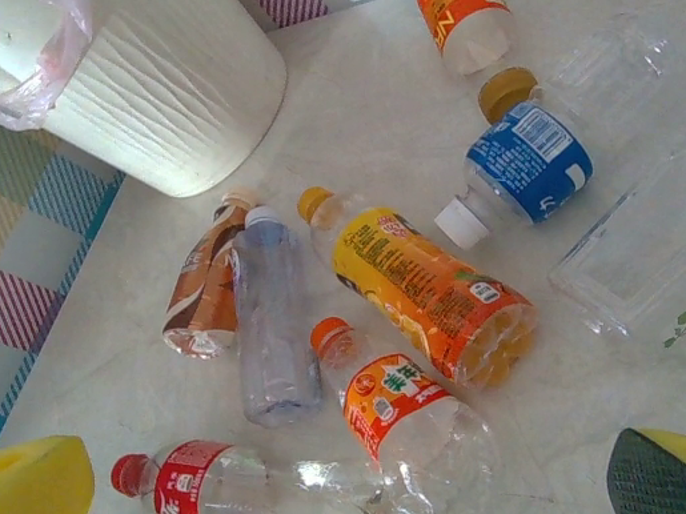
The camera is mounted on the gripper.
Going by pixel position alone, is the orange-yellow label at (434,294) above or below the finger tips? above
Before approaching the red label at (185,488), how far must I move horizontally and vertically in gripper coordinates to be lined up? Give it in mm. left: 102 mm and down: 205 mm
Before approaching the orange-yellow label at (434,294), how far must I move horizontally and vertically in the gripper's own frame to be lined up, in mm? right: 49 mm and down: 71 mm
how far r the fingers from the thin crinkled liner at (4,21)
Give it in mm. 401 mm
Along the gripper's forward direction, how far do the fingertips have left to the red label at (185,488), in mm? 167 mm
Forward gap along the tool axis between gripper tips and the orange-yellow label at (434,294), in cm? 18.4 cm
